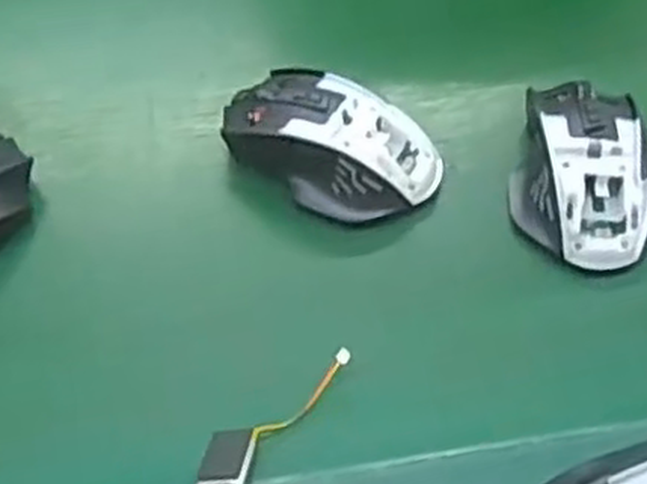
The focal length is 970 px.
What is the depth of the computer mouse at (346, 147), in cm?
50.2
